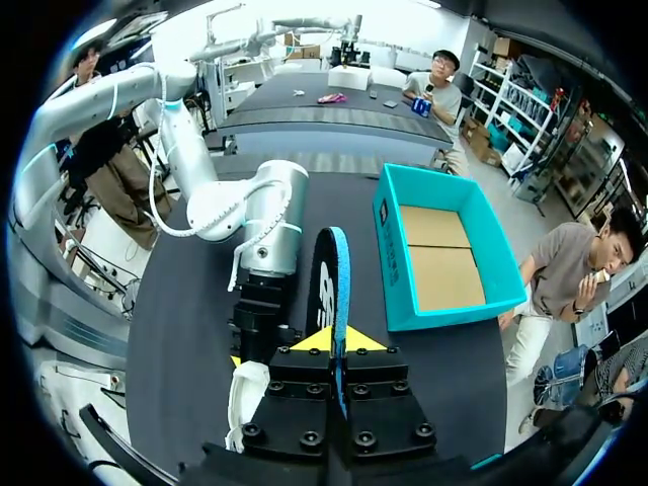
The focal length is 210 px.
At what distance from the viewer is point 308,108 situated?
99.1 cm

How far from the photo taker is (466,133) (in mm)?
2753

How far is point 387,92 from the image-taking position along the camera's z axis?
1355 millimetres

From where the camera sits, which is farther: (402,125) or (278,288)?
(402,125)

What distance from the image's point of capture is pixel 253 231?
1.019 ft

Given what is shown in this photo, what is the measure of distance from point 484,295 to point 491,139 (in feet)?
11.34

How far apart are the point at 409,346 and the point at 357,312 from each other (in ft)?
0.44

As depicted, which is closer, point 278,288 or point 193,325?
point 278,288

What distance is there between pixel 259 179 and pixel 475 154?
3.46m

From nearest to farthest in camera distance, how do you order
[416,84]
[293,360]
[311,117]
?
[293,360] → [311,117] → [416,84]

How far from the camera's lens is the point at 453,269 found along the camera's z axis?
50.1 cm

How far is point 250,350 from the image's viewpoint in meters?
0.31

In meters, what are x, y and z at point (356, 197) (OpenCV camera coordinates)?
(0.049, -0.150, 0.610)

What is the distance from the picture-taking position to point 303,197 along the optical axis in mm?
352

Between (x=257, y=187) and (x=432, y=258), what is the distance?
44.0 cm

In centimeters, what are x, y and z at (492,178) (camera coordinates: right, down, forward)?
(212.5, -98.4, 229.4)

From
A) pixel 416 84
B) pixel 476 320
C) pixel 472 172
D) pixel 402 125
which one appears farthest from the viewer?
pixel 472 172

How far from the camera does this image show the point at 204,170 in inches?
13.51

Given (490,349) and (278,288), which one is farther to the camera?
(490,349)

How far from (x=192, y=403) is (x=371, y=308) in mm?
455

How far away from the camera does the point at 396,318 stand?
1.236 ft

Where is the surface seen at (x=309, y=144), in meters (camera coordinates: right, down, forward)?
(-0.160, -0.544, 1.002)

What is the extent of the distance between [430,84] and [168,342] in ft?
6.45
